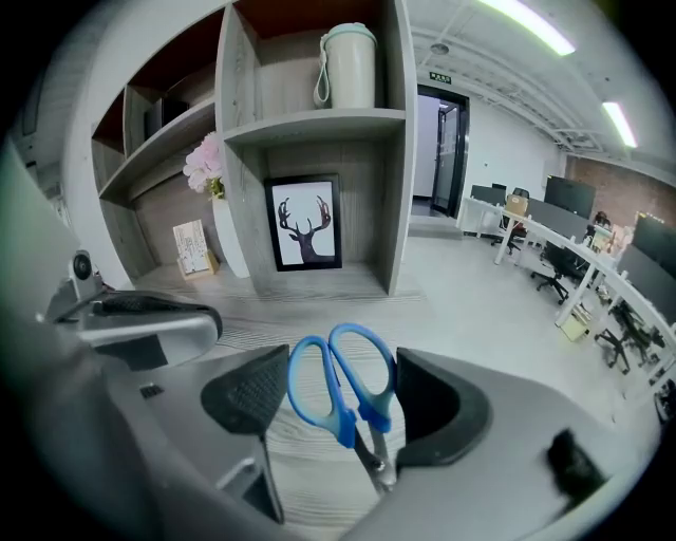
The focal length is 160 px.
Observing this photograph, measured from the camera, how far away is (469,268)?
165.8 cm

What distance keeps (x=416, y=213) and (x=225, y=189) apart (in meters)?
3.333

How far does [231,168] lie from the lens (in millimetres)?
183

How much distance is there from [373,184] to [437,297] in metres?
1.314

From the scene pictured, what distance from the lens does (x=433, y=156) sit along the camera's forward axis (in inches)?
101.95

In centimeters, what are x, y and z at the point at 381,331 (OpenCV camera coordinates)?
(5.7, 8.6, 21.6)

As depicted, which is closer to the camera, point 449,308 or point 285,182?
point 285,182

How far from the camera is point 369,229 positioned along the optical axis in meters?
0.347

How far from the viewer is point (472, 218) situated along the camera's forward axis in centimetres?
246.6

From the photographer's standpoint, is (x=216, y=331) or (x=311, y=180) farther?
(x=311, y=180)

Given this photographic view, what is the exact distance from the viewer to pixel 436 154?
8.347ft

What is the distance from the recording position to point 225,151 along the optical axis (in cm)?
16.2

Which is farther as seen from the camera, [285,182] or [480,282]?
[480,282]

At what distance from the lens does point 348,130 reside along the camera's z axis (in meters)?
0.195

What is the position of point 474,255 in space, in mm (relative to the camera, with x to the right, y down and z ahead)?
(1974, -232, 1968)

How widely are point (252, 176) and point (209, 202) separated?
0.199m

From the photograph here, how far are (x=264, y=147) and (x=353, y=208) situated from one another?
0.217 metres
